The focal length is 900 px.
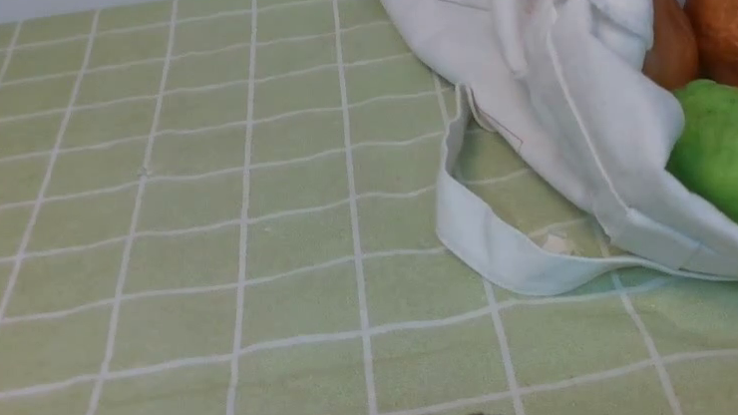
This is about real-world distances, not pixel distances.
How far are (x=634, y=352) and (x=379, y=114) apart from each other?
18.7 centimetres

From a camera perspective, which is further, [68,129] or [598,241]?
[68,129]

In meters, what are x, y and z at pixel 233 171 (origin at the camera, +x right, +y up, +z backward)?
(-0.061, 0.016, -0.414)

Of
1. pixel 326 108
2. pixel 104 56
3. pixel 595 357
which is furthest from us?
pixel 104 56

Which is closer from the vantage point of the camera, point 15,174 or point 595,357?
point 595,357

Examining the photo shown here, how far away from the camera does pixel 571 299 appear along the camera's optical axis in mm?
318

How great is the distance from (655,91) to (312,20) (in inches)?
11.07

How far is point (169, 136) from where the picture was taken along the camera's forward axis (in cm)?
44.4

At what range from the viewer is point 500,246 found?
1.057ft

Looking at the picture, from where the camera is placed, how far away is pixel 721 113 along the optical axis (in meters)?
0.300

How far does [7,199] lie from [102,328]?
0.111 m

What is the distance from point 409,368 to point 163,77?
25.3 cm

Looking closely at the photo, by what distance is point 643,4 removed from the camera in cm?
29.7

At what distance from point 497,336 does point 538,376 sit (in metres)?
0.023

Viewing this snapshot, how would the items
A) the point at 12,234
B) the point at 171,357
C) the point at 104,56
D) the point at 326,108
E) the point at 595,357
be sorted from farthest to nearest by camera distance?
the point at 104,56, the point at 326,108, the point at 12,234, the point at 171,357, the point at 595,357

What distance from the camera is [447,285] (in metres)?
0.334

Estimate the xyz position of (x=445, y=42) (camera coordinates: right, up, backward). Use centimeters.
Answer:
(3.7, 8.0, -44.3)

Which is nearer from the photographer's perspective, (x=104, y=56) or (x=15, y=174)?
(x=15, y=174)

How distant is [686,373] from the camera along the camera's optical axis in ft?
0.936

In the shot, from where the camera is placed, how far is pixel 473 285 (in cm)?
33.2

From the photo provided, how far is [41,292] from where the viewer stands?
1.201 feet

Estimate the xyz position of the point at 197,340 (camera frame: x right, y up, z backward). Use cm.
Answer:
(-6.2, -4.9, -33.2)

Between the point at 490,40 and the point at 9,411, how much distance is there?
253 mm
